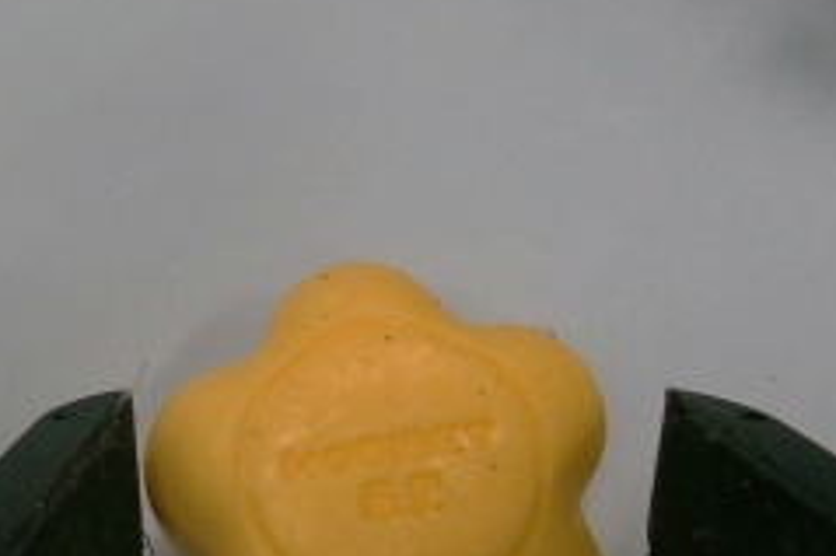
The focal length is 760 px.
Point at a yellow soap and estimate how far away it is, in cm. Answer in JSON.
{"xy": [372, 456], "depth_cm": 9.7}
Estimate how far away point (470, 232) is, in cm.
15.0
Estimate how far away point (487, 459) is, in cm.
9.7
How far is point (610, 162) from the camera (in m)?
0.158
